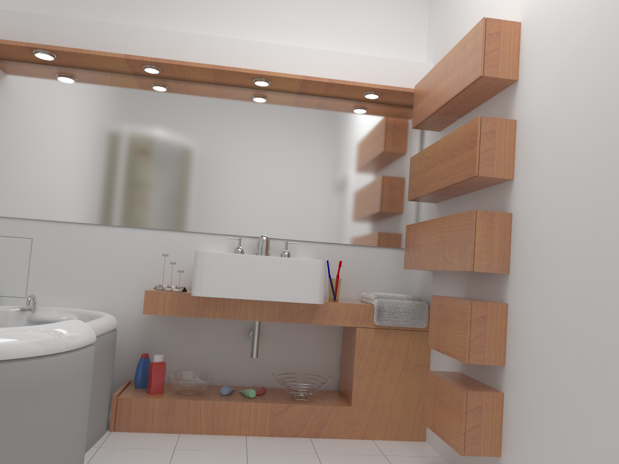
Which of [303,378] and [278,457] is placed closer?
[278,457]

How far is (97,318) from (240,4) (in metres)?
2.00

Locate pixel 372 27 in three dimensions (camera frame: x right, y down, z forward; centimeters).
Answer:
(39, -128, 335)

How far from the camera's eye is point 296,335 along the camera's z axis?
3167 millimetres

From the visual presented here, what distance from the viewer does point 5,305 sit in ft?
9.73

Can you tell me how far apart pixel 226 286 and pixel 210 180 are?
2.67ft

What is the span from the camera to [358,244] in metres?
3.24

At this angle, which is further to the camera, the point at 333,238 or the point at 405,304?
the point at 333,238

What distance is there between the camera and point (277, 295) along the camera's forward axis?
262 centimetres

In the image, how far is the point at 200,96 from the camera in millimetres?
3168

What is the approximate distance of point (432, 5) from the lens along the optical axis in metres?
3.35

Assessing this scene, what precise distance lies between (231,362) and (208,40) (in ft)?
6.11

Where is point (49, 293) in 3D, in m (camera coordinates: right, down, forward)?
(-1.45, 0.34, 3.00)

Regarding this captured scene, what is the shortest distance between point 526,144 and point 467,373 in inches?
41.5

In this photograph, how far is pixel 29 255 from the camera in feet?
9.86

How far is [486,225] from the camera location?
2131mm

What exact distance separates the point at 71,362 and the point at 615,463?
1578 mm

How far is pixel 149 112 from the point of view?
3.12m

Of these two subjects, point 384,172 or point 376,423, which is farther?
point 384,172

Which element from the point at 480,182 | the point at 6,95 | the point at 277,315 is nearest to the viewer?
the point at 480,182

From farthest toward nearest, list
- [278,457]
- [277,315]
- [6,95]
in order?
[6,95] > [277,315] > [278,457]

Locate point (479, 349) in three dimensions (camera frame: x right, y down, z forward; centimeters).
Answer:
(67, 46, 210)

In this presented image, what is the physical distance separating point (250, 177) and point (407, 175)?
962 mm
